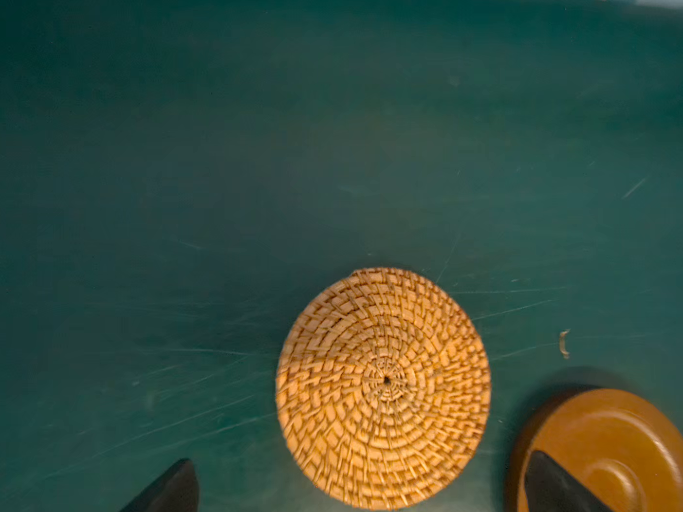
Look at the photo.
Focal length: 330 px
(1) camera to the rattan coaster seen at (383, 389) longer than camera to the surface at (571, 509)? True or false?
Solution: True
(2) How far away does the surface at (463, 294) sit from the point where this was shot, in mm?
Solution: 170
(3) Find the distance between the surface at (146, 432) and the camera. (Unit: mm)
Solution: 141
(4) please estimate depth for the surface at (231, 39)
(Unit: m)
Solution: 0.181
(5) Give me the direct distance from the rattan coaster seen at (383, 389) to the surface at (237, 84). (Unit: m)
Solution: 0.161
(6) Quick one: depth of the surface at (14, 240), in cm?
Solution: 15.0
